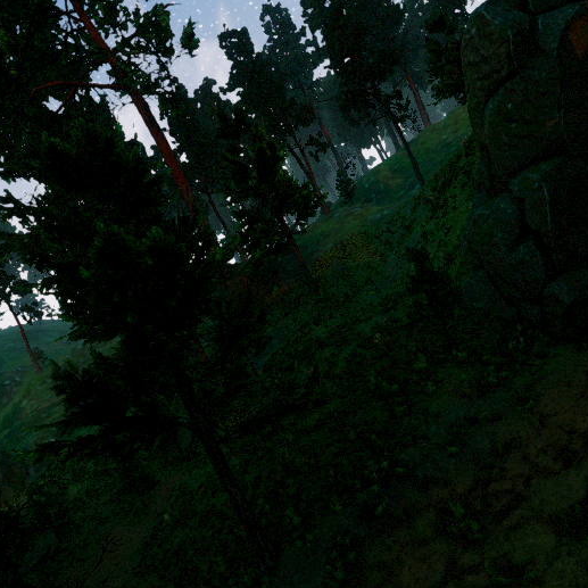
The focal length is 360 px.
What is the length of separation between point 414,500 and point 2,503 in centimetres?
3472

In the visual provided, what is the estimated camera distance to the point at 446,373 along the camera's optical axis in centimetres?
1123

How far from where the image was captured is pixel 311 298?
30.0 meters

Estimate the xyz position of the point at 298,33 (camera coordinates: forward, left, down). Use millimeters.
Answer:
(80741, -1224, -54773)

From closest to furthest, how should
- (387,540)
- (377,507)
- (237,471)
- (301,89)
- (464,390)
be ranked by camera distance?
(387,540) → (377,507) → (464,390) → (237,471) → (301,89)

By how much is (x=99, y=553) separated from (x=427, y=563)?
58.6 feet

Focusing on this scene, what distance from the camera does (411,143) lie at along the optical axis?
6803 cm

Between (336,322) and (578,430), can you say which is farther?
(336,322)

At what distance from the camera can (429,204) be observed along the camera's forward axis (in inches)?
984

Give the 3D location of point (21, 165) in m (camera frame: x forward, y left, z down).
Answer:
(8.40, 6.00, -2.80)

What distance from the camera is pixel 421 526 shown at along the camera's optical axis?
754cm

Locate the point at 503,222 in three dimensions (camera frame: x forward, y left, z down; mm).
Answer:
(12606, -7285, -2441)

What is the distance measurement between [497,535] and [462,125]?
67.8m

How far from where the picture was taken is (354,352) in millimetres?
16603

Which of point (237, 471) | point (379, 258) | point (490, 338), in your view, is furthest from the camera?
point (379, 258)

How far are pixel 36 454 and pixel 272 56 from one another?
301ft

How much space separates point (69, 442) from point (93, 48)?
37464 mm

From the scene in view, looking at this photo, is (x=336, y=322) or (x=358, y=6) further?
(x=358, y=6)

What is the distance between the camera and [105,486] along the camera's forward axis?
2335cm

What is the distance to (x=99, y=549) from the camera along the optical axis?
17.7m

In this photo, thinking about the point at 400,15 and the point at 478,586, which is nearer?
the point at 478,586

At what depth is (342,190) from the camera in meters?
55.1

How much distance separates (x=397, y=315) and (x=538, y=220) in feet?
28.2
